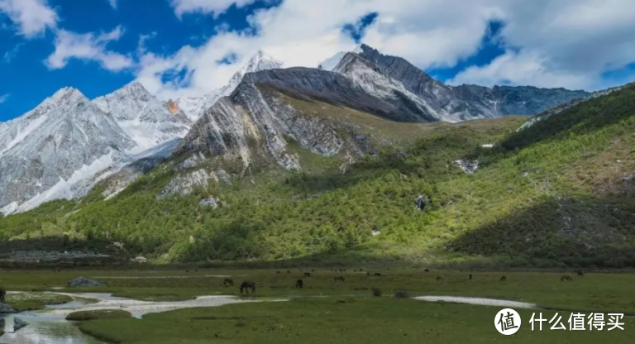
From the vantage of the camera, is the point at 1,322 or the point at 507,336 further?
the point at 1,322

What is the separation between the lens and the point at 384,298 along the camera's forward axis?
7894 cm

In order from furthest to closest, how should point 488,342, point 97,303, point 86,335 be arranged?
point 97,303, point 86,335, point 488,342

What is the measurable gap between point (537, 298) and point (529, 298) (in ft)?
3.46

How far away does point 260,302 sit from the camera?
2958 inches

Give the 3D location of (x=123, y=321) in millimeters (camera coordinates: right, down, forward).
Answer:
(-19902, 15319, 55875)

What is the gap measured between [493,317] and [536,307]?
38.0 feet

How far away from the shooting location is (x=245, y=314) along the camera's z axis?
202 feet

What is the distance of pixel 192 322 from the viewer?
54719mm

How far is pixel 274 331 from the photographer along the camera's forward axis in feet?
163

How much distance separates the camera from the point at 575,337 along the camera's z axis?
43125 millimetres

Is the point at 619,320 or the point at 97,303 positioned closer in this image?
the point at 619,320

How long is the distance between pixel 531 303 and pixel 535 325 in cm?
2088

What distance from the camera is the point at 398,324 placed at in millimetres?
52500

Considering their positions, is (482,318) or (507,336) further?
(482,318)

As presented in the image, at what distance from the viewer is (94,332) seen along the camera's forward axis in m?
49.9

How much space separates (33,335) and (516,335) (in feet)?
138

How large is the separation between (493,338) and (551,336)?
15.4 feet

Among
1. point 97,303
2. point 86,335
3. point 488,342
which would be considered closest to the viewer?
point 488,342

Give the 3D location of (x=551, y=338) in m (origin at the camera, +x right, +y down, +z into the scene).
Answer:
(18.40, 13.12, 42.88)

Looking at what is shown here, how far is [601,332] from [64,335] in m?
46.4

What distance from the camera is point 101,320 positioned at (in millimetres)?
57250

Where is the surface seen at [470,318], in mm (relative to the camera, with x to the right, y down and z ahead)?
(15448, 14862, 55125)
